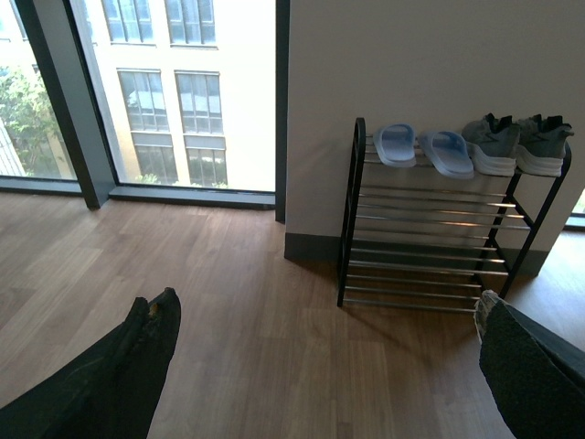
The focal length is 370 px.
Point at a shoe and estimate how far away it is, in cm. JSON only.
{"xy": [492, 137], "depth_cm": 83.1}
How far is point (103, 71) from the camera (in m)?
1.436
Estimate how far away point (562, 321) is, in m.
1.003
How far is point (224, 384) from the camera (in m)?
0.879
